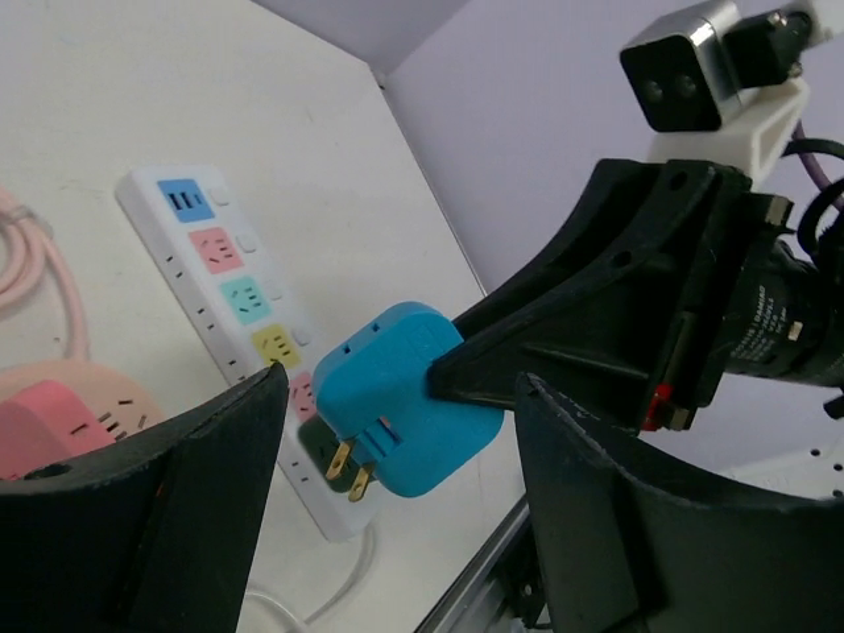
Does a band rising from the image's bottom edge touch the power strip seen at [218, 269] before it touches the metal prong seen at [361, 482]?

no

In a nearest-first ordering of the power strip and the metal prong by distance from the camera, would placing the metal prong second be wrong or correct?

wrong

If a sensor reports each object's distance from the lens in meters, which reading would be higher, the power strip or the metal prong?

the power strip

If the camera photo were rotated 360 degrees, which side of the power strip would the metal prong appear on: right or left?

right

If the gripper drifted off the metal prong and ended up over the power strip, which way did it drift, left or right?

left

